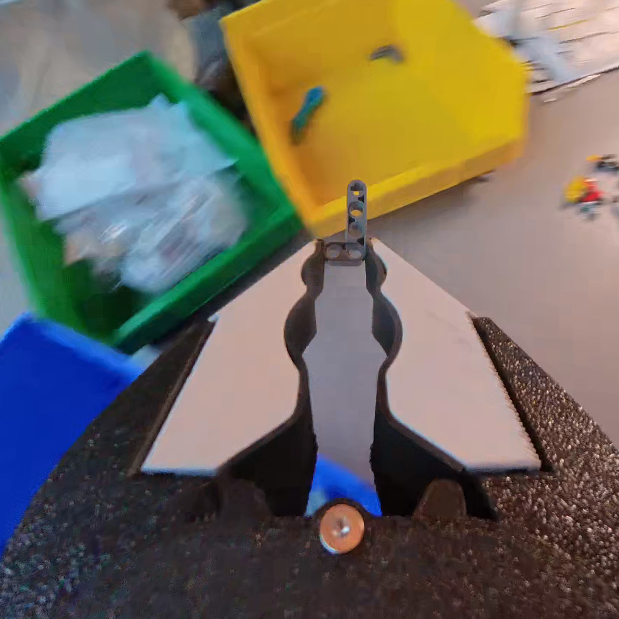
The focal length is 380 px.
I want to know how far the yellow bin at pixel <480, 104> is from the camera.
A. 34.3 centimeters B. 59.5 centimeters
A. 34.3 centimeters
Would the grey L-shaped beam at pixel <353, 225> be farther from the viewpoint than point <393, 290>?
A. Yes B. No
A. Yes
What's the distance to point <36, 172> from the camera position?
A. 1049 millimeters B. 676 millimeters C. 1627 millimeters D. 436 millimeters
D. 436 millimeters
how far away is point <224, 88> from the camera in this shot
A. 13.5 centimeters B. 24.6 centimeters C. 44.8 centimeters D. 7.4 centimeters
C. 44.8 centimeters
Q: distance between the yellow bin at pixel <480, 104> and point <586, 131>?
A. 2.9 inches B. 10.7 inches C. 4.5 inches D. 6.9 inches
C. 4.5 inches
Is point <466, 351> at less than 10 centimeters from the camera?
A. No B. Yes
B. Yes
